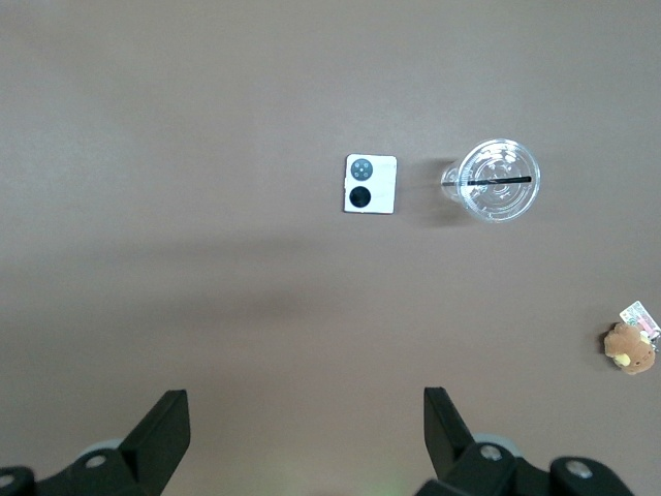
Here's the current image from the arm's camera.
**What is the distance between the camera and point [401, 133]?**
58.9 cm

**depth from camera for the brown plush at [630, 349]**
61.0 cm

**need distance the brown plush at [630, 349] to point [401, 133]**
48.4 cm

